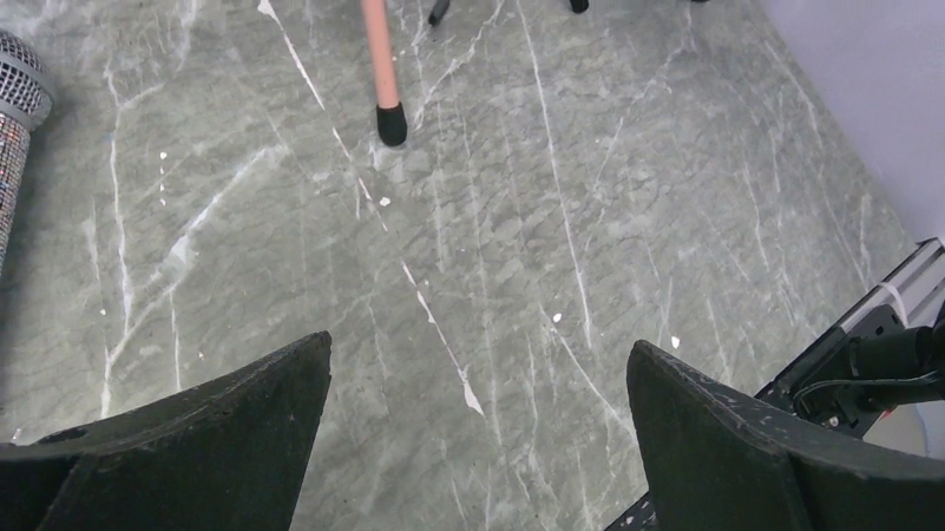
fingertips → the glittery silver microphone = 26 cm
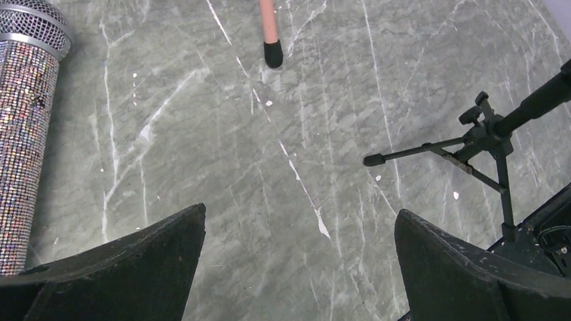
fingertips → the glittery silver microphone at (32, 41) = 25 cm
